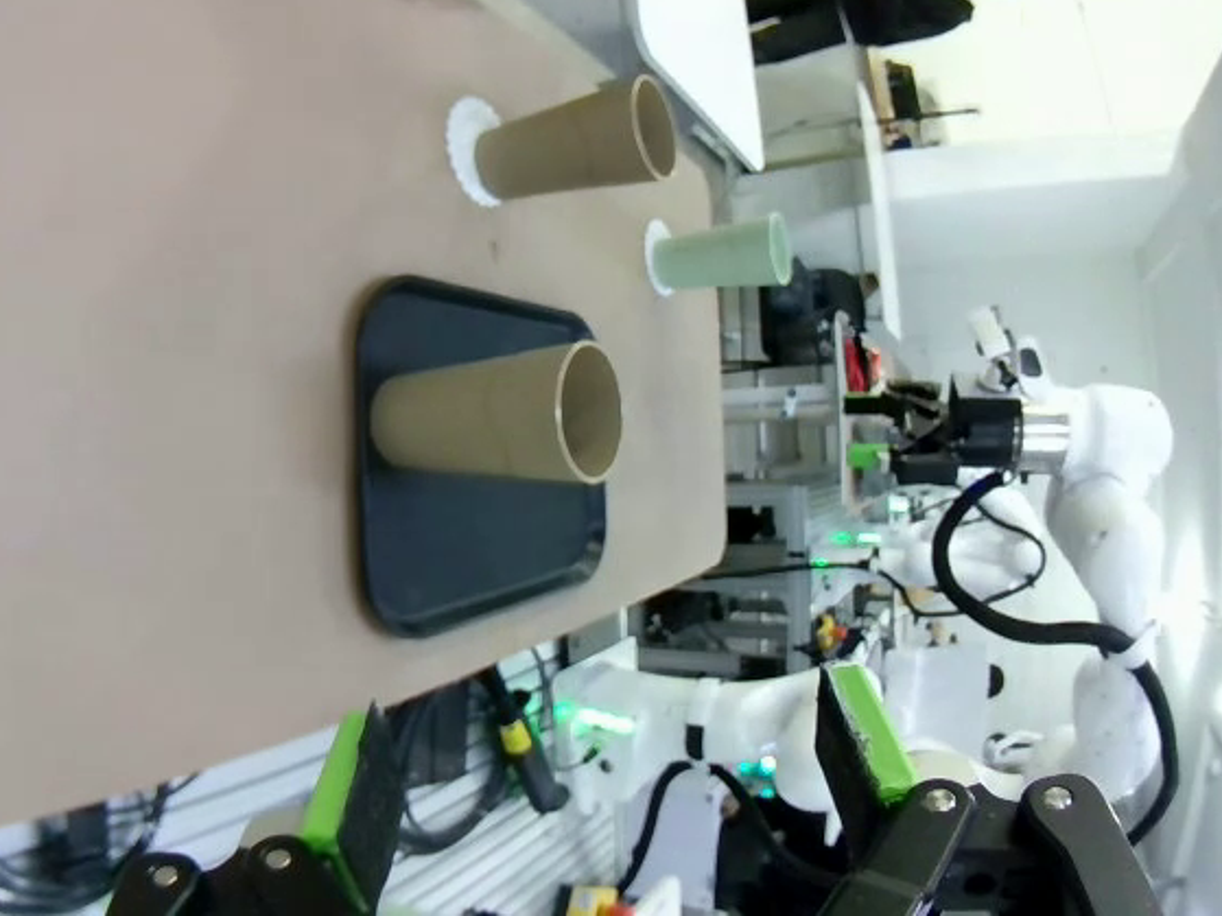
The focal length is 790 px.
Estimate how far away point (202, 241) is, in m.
0.414
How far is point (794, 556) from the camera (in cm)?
253.3
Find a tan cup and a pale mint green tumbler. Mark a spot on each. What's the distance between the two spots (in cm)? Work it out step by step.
Tan cup: pixel (534, 414), depth ≈ 45.4 cm
Pale mint green tumbler: pixel (737, 254), depth ≈ 90.4 cm
Difference in the image plane ≈ 28.4 cm
Depth difference = 90.4 - 45.4 = 45.0 cm
Straight-line distance = sqrt(difference in the image plane^2 + depth difference^2) = sqrt(28.4^2 + 45.0^2) = 53.2 cm
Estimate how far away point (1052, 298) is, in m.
4.091
